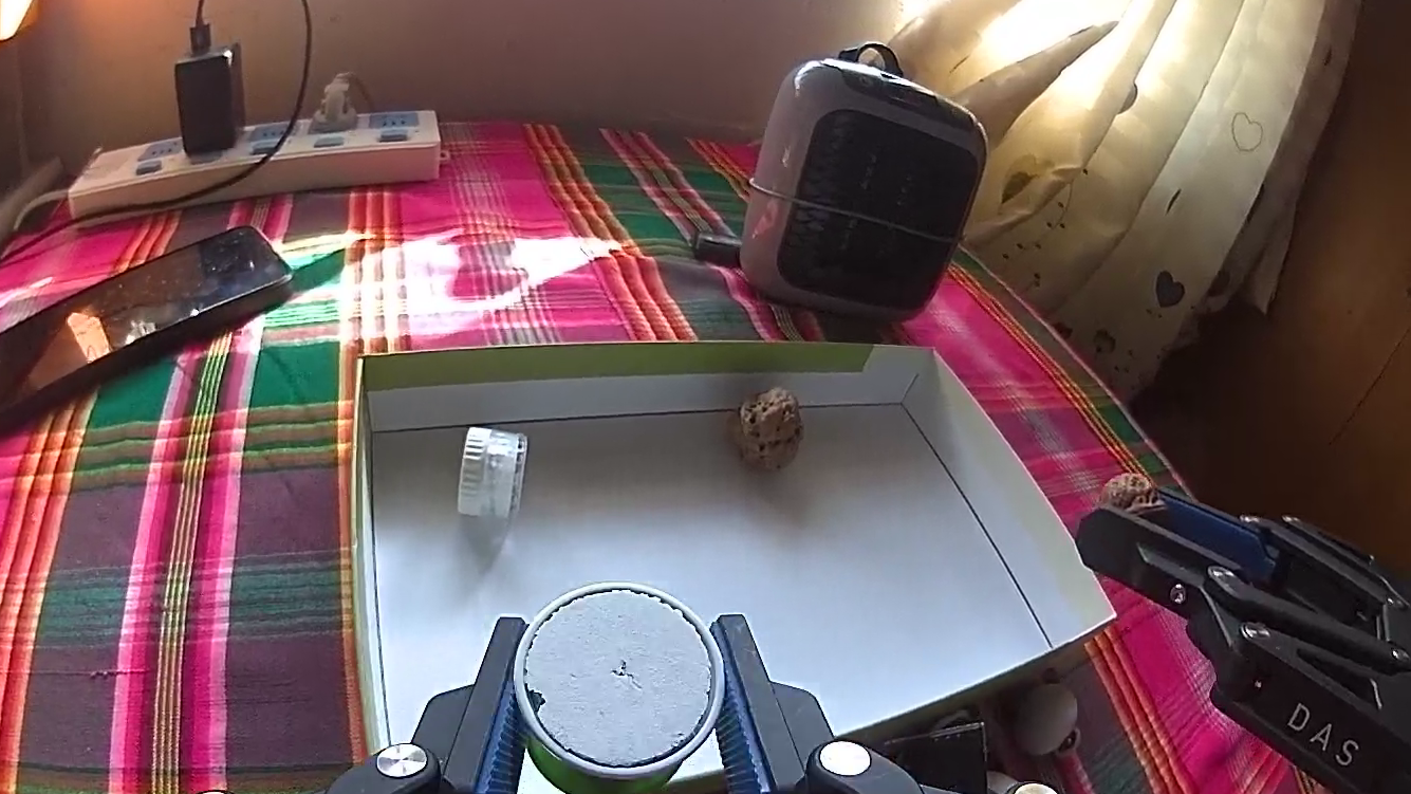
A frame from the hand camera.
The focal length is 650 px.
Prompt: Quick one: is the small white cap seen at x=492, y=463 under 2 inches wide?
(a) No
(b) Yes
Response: (b) Yes

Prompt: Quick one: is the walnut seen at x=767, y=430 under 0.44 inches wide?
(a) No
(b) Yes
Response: (a) No

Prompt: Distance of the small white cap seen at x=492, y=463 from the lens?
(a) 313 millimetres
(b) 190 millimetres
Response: (b) 190 millimetres

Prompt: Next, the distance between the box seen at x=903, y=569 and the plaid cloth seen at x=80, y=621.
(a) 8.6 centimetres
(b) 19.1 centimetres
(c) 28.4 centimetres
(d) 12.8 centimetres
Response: (c) 28.4 centimetres

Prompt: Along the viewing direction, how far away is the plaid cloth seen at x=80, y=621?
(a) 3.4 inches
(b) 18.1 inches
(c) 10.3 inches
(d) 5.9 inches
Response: (d) 5.9 inches

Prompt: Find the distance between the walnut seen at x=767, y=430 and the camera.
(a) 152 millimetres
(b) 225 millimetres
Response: (b) 225 millimetres

